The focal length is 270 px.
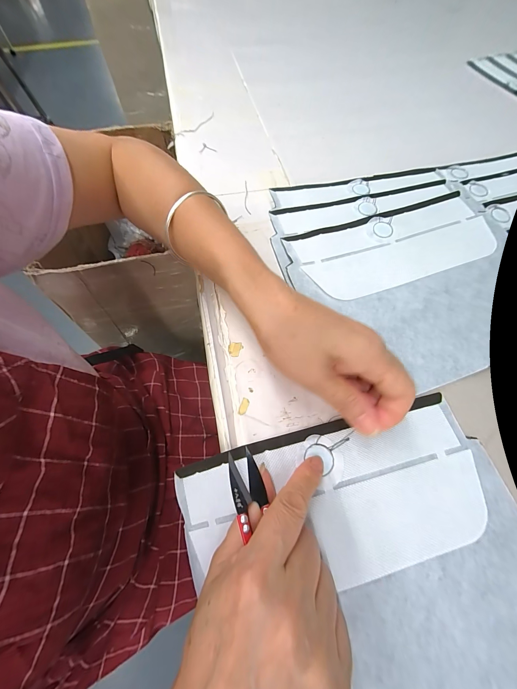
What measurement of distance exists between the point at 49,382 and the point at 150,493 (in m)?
0.193

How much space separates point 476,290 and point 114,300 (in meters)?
0.497

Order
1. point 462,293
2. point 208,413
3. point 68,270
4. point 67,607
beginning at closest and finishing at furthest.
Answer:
point 67,607 < point 462,293 < point 68,270 < point 208,413

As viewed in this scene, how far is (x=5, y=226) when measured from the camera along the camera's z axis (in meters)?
0.201

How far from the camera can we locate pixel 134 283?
43.4cm

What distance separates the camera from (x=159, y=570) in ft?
1.099

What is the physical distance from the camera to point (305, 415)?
0.224 metres

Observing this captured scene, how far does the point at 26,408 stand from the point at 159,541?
25.6 centimetres

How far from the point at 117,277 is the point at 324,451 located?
38.3 cm

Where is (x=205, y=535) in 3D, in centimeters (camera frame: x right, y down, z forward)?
(-4.0, 14.3, 20.3)

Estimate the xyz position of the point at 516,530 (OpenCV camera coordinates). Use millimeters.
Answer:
(178, 129, 187)

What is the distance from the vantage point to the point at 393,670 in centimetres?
15.4

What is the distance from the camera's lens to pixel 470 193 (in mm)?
342

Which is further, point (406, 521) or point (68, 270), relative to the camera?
point (68, 270)

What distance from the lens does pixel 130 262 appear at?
39.6cm

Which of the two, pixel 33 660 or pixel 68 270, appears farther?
pixel 68 270

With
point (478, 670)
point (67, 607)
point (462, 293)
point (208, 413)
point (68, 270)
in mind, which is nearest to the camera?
point (478, 670)

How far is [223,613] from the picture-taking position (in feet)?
0.440

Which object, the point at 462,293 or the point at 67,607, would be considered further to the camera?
the point at 462,293

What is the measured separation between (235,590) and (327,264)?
273 mm

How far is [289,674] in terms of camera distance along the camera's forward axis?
0.119 metres

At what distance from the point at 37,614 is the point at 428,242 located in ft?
1.490

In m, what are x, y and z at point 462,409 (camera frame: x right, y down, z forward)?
(0.170, 0.054, 0.226)
